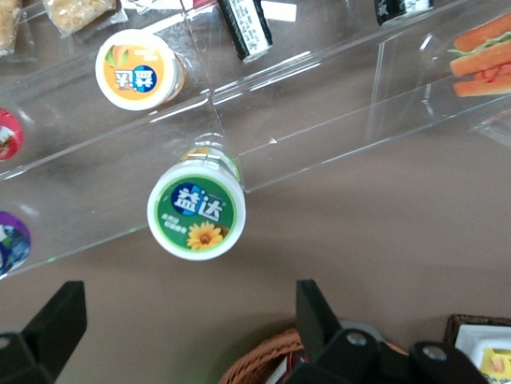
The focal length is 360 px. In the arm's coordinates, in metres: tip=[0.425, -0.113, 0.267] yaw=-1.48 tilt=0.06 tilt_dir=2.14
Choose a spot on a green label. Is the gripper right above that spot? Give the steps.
Green label: pixel (195, 206)
Where the gripper would land: (204, 243)
Offset right in the image ≈ -0.004 m
Offset up in the image ≈ 0.021 m
Image right, in the arm's axes = (cos(yaw), sin(yaw)) = (cos(-1.48), sin(-1.48)) = (0.091, -0.996)
Image up, in the arm's axes = (-sin(yaw), cos(yaw)) = (0.996, 0.091)
Move = offset right × image right + offset up × image up = -0.004 × (0.091, -0.996) + 0.021 × (0.996, 0.091) = (0.021, 0.006) m
New position = tip + move = (0.425, -0.113) + (0.021, 0.006) = (0.446, -0.107) m
Length of the move = √(0.021² + 0.006²) = 0.022 m
Lined up (within 0.02 m)? 0.022 ≥ 0.02, so no
